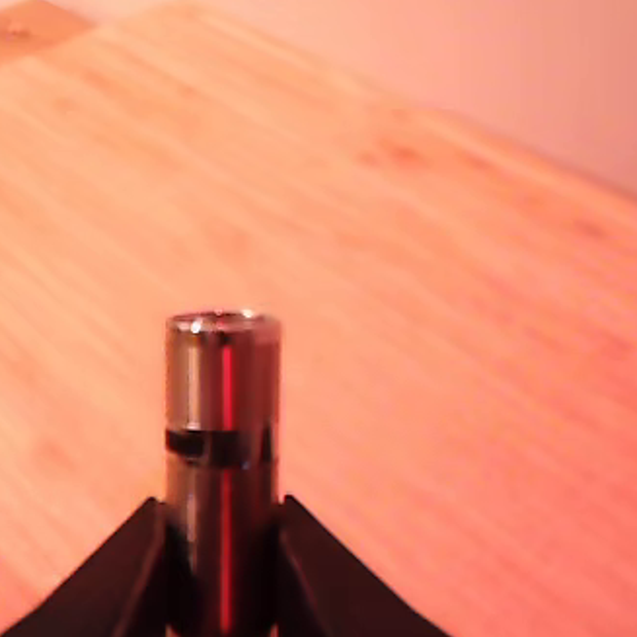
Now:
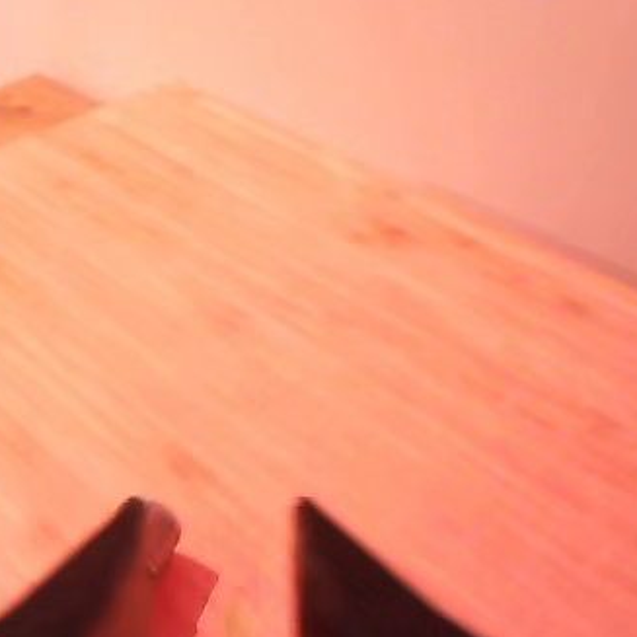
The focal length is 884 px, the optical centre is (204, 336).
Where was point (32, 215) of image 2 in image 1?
[32, 136]
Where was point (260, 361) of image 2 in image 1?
[266, 284]
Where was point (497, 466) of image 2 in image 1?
[507, 389]
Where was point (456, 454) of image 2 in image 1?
[466, 377]
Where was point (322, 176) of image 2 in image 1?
[331, 96]
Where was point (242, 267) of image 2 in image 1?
[249, 190]
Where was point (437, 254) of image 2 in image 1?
[449, 176]
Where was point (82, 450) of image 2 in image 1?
[87, 373]
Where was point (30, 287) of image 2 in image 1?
[31, 209]
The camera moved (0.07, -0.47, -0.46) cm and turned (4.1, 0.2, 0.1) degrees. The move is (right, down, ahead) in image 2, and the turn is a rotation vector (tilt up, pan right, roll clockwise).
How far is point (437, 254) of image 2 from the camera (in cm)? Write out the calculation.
In image 1: (449, 176)
Lens distortion: small
With the camera's turn undone = (449, 176) rotated by (-4.1, -0.2, -0.1) degrees = (443, 240)
Disparity in y = 240 − 254 = -14 px
Pixels from centre = 240 − 336 = -96 px
Depth = (focal length × move down − pixels from centre × move ahead) ÷ disparity = (884 × (-0.47) − (-96) × (-0.46)) ÷ (-14) = (-415.48 − 44.16) ÷ (-14) = -459.64 ÷ (-14) = 32.8 cm
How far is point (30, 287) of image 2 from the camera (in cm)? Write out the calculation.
In image 1: (31, 209)
Lens distortion: small
With the camera's turn undone = (31, 209) rotated by (-4.1, -0.2, -0.1) degrees = (29, 273)
Disparity in y = 273 − 287 = -14 px
Pixels from centre = 273 − 336 = -63 px
Depth = (focal length × move down − pixels from centre × move ahead) ÷ disparity = (884 × (-0.47) − (-63) × (-0.46)) ÷ (-14) = (-415.48 − 28.98) ÷ (-14) = -444.46 ÷ (-14) = 31.7 cm
